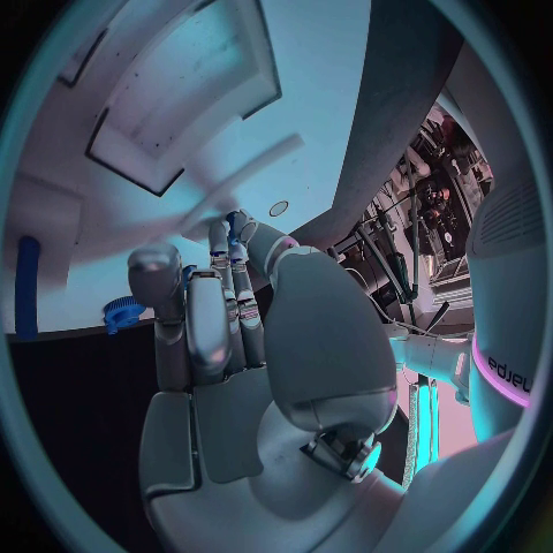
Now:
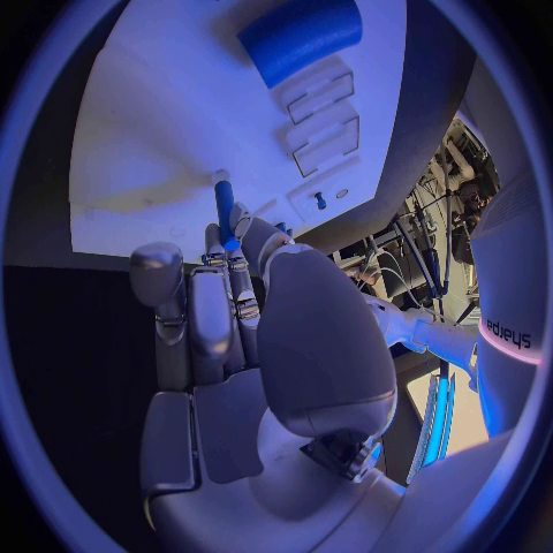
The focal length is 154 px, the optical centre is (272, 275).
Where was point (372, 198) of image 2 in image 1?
[329, 209]
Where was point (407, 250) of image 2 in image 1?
[368, 253]
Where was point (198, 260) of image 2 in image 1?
[107, 321]
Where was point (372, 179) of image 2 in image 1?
[328, 181]
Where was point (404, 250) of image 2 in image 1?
[365, 254]
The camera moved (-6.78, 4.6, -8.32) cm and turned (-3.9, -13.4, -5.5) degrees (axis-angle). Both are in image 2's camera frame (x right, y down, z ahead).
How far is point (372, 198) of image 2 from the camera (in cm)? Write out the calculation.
Same point in image 1: (329, 209)
Lens distortion: too large to triangulate
Depth by eye ≈ 29.6 cm
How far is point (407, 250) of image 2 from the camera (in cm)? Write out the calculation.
Same point in image 1: (368, 253)
Lens distortion: too large to triangulate
Depth by eye ≈ 112.6 cm
